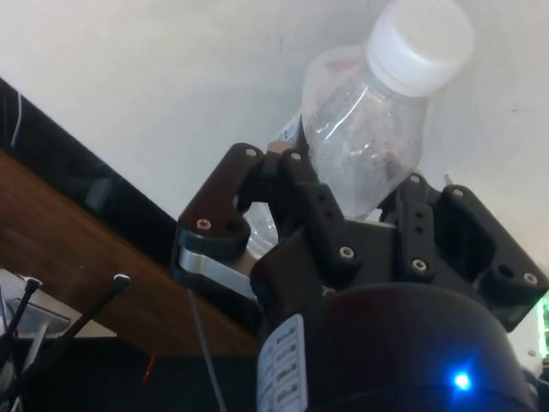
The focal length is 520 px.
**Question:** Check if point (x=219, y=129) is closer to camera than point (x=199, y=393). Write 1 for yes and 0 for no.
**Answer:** 1

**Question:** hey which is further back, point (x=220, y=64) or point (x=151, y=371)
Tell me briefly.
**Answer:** Point (x=151, y=371).

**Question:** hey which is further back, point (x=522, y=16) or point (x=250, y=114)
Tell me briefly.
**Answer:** Point (x=250, y=114) is further away.

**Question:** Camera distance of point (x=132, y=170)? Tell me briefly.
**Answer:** Estimated at 25.5 inches.

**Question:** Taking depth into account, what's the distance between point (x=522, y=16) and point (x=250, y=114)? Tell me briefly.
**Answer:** About 9.9 inches apart.

